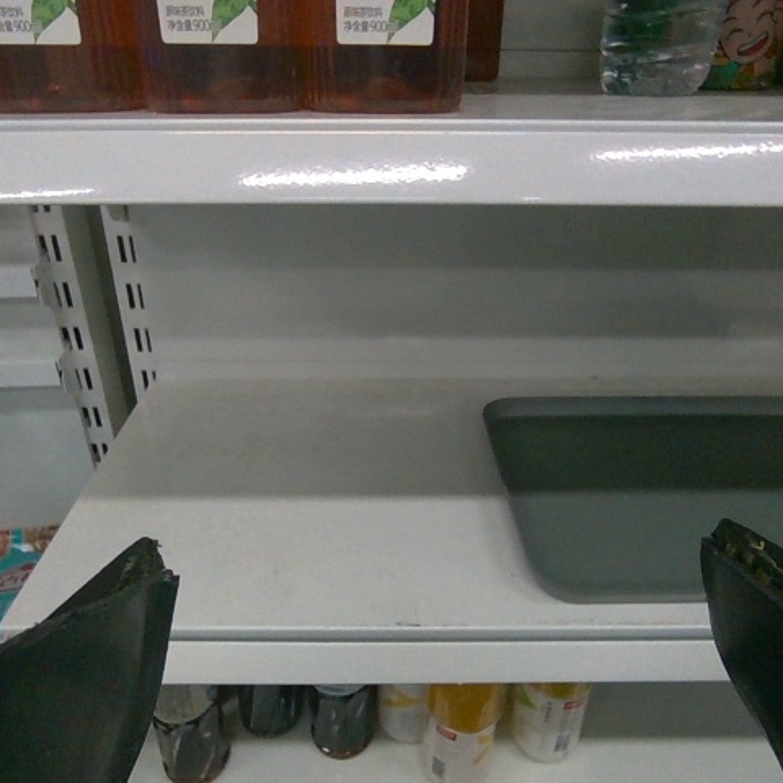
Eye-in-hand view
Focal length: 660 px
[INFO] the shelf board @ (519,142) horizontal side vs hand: right
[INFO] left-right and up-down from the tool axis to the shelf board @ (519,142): right by 1.8 in; up by 1.1 in
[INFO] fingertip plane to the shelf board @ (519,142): 7.4 in
